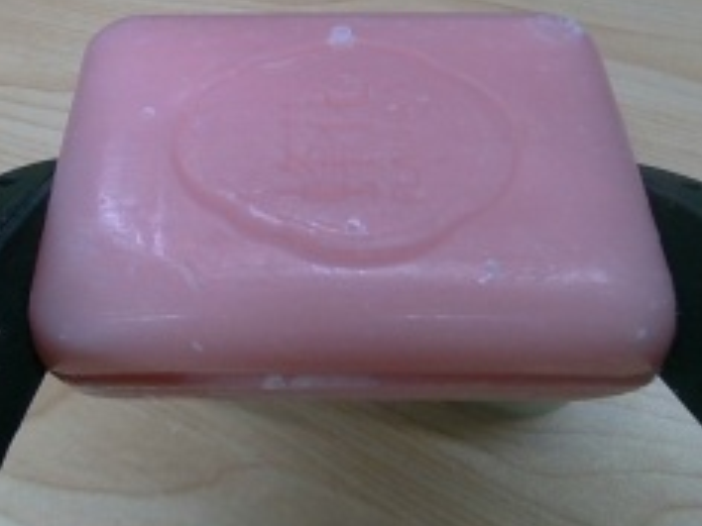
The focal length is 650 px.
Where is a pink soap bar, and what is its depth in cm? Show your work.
Pixel: (349, 224)
Opposite edges: (52, 206), (646, 206)
Apparent size = 646 - 52 = 594 px
Actual size ≈ 7.4 cm
Depth = focal length · actual size / apparent size = 650 · 7.4 / 594 = 8.1 cm
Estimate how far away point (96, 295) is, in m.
0.075
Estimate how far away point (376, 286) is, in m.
0.073
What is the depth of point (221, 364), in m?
0.074
